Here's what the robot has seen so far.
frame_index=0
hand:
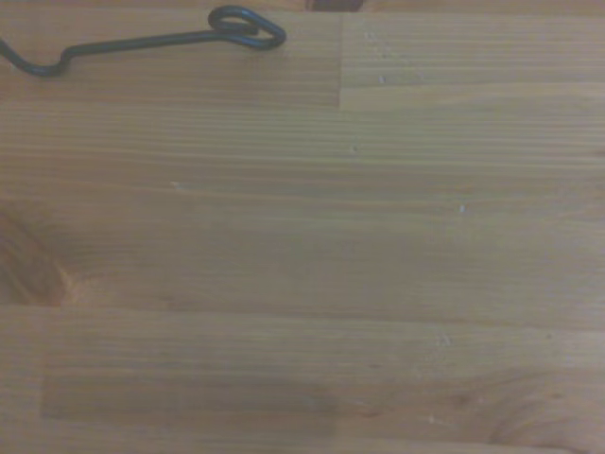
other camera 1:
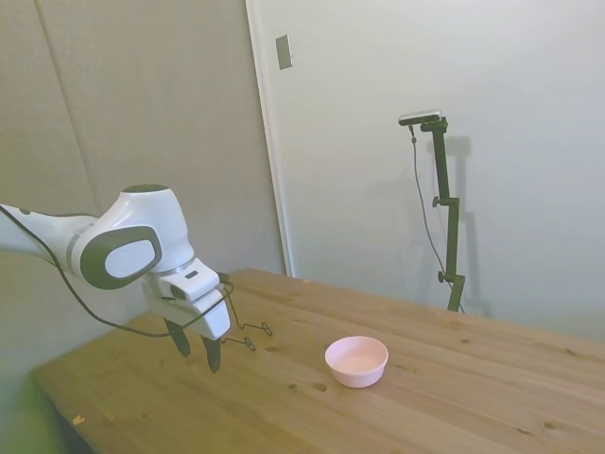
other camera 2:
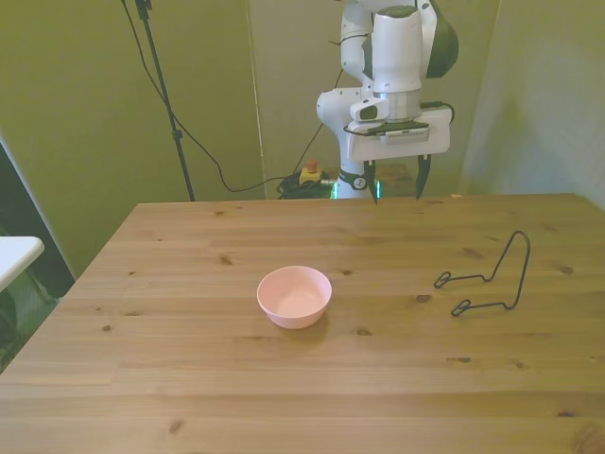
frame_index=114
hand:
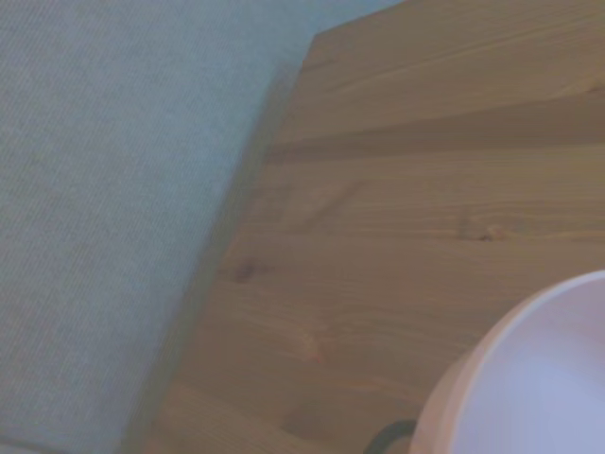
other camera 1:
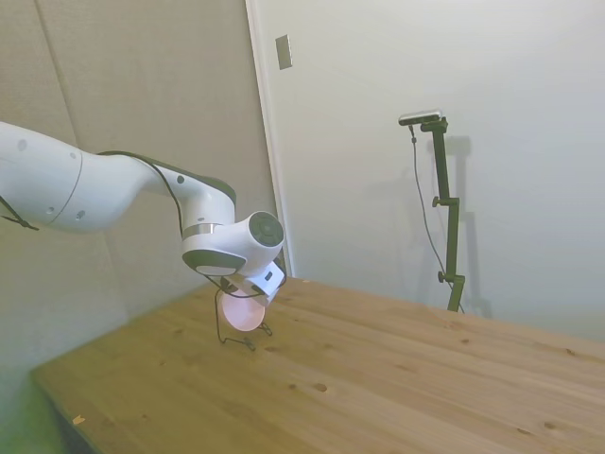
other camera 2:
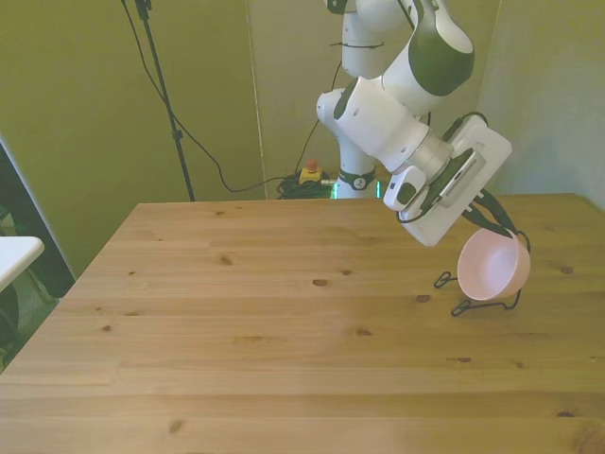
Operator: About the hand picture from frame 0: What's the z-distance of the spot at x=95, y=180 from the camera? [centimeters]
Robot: 26
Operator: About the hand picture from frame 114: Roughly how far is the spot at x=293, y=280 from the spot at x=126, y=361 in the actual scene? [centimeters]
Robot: 22
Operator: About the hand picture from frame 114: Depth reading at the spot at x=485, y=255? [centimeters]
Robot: 33
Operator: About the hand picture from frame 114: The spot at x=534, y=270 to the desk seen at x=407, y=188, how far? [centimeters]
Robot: 12
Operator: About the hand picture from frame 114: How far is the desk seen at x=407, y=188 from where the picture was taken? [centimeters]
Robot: 39
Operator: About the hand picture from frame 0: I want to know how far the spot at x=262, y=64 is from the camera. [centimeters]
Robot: 27
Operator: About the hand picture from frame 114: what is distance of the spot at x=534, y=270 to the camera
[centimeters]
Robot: 30
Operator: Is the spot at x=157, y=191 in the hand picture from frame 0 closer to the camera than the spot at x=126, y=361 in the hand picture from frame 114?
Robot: Yep
